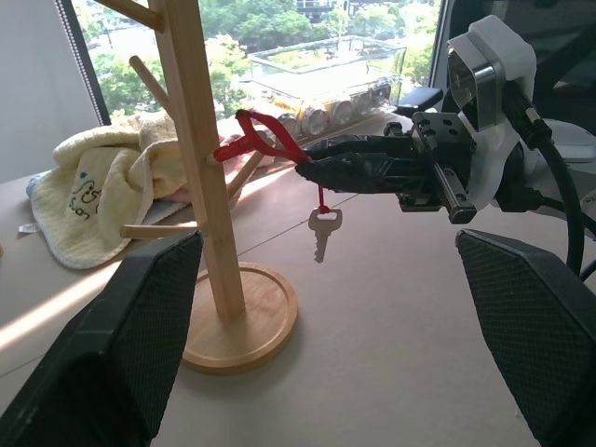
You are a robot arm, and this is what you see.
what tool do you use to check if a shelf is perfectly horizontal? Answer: a spirit level
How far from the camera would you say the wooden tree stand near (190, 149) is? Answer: 9.6in
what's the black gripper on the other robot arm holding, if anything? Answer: a red strap
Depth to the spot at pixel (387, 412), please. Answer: 10.9in
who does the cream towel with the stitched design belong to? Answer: i can't tell who owns the towel from a photo.
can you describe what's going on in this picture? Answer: a robot arm's black gripper holds a red strap with a key-shaped piece dangling from it next to a wooden stand with pegs, with a cream towel and some cans near a window behind.
